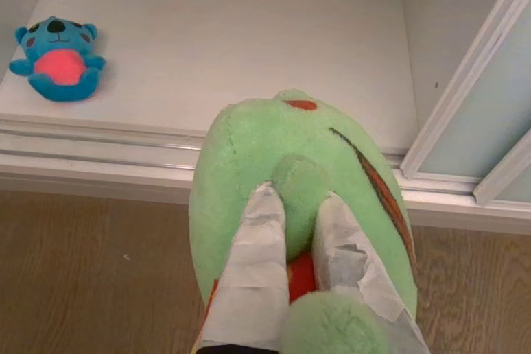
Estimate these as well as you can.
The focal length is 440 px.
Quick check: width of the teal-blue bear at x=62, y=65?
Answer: Around 13.4 centimetres across.
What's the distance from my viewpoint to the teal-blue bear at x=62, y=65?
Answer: It's 75.0 centimetres away.
